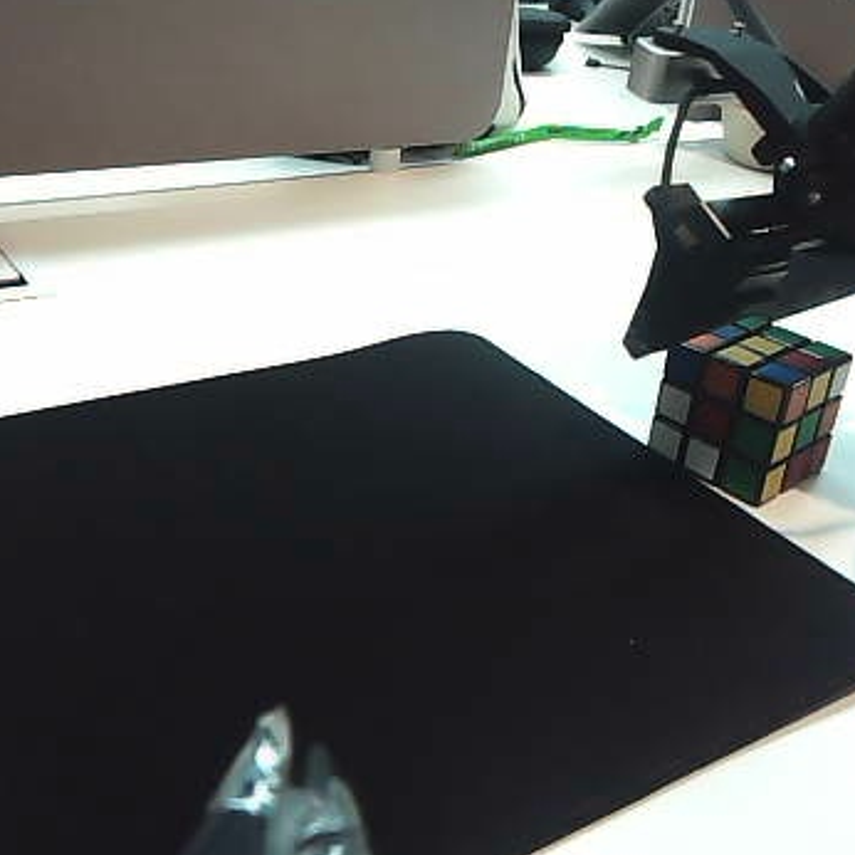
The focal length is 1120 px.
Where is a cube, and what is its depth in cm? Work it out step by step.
Position in the image: (749, 396)
Edge pixels: (665, 380), (831, 435)
Apparent size = √((831 − 665)² + (435 − 380)²) = 175 px
True size ≈ 7.5 cm
Depth = focal length × true size ÷ apparent size = 1120 × 7.5 ÷ 175 = 48.0 cm
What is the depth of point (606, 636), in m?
0.38
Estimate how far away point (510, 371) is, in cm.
55.7
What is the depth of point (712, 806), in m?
0.32
